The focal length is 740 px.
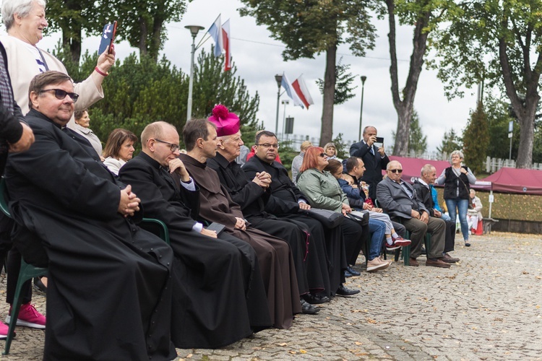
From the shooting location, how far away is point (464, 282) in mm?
10398

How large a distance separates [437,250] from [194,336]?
8.26 meters

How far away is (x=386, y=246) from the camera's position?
11.4 metres

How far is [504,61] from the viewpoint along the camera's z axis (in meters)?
35.3

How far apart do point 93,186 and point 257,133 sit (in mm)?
4059

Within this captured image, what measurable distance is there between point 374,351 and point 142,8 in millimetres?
30560

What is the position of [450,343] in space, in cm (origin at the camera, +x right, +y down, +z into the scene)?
(146, 133, 605)

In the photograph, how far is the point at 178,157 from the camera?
6.35 metres

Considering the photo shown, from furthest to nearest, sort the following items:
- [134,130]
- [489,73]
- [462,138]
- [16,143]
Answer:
1. [462,138]
2. [489,73]
3. [134,130]
4. [16,143]

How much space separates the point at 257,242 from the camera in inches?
237

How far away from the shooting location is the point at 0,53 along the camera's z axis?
15.4 ft

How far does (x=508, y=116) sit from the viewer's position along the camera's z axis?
60781 mm

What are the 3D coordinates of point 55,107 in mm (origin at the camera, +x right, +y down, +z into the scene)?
(-1300, -442, 4477)

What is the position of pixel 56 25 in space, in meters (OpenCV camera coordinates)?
(-9.45, -6.82, 32.66)

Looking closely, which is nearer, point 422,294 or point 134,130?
point 422,294

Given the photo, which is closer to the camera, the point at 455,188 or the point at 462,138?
the point at 455,188

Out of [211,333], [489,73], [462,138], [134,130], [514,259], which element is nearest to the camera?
[211,333]

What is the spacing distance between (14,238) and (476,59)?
116 feet

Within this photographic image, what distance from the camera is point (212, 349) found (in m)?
5.12

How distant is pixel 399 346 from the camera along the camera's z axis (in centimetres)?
580

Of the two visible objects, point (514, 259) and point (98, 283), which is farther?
point (514, 259)

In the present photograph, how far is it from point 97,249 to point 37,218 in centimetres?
38

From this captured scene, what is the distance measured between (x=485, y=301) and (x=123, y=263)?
225 inches
